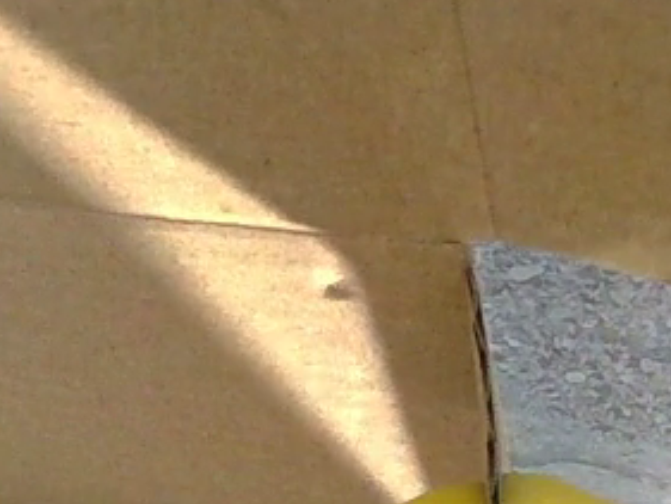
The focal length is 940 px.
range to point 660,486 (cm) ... 15.9
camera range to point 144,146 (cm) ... 16.6
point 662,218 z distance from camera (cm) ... 14.7
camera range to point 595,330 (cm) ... 15.3
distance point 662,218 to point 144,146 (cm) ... 8.9
